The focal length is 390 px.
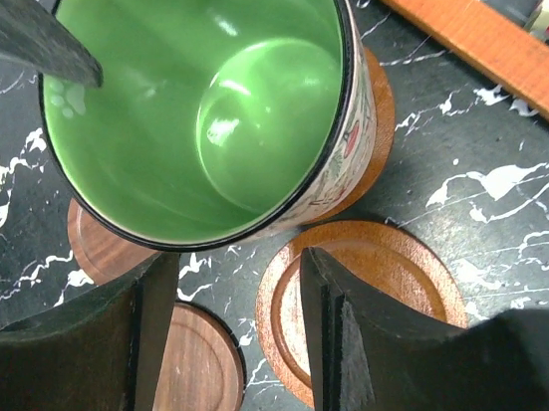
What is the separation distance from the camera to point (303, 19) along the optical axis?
0.528 feet

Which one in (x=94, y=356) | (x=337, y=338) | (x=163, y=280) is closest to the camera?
(x=94, y=356)

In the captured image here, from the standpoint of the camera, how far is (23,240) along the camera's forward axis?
0.29 metres

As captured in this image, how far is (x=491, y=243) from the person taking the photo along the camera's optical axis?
0.645ft

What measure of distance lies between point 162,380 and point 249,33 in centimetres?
21.4

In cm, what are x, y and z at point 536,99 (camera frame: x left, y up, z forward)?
(-11.0, 4.5, 16.8)

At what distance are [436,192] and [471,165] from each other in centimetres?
2.1

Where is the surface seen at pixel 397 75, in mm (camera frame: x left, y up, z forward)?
(-64, 68, 207)

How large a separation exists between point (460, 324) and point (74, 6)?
0.684 feet

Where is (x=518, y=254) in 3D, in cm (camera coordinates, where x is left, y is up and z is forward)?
(-11.9, -2.4, 19.3)

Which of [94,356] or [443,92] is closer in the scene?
[94,356]

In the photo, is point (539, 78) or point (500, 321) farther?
point (539, 78)

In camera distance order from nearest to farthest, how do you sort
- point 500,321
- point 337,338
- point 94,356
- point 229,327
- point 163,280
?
1. point 500,321
2. point 94,356
3. point 337,338
4. point 163,280
5. point 229,327

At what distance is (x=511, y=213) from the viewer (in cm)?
19.4

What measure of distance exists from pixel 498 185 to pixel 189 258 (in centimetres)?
17.7

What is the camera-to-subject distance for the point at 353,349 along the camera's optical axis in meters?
0.07

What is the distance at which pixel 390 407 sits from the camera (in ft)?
0.20

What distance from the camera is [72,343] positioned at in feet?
0.19

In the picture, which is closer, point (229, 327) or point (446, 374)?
point (446, 374)

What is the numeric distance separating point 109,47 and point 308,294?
0.370 ft

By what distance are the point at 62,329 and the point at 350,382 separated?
0.180 ft

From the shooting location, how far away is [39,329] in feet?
0.22

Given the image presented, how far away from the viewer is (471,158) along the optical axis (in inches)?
7.79
